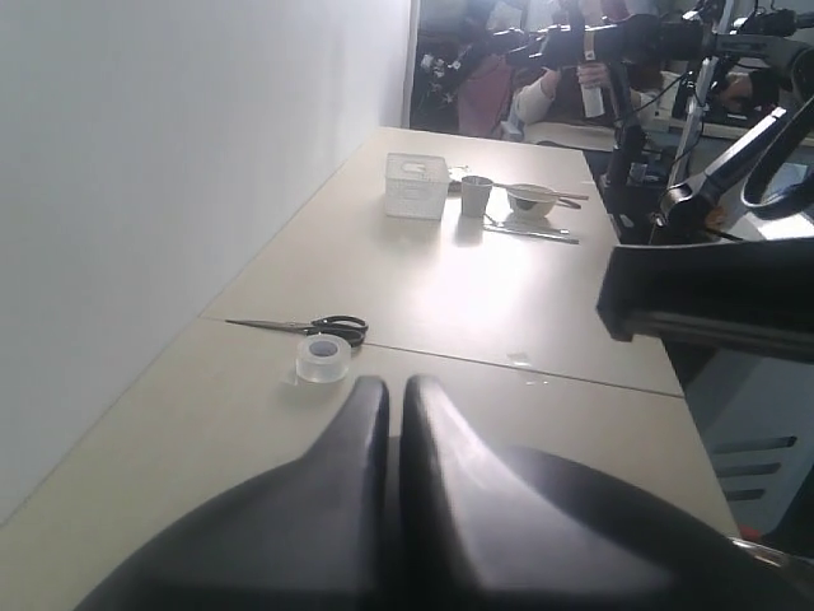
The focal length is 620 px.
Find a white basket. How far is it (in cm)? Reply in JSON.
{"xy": [416, 186], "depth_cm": 125.1}
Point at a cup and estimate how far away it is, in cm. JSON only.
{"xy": [475, 195], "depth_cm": 129.0}
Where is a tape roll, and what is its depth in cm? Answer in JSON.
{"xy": [323, 357], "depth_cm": 77.8}
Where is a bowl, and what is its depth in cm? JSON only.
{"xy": [532, 197], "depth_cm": 130.6}
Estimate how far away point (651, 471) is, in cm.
67.5
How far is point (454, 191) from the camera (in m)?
1.423
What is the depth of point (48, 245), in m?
0.539
